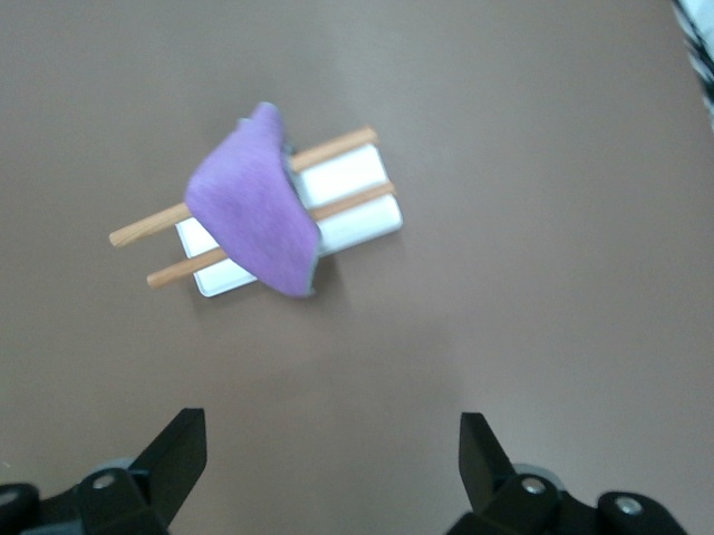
how far away is the surface at 591,229 from the camera in this shot
No need to be exact. Spell it out. -> forty-six centimetres
What is the depth value of the surface at 308,459? No need to be exact. Spell it out. -> forty-nine centimetres
Estimate the true distance between the surface at 424,271 and the surface at 514,164. No need to be exact. Spell it out. -> fifteen centimetres
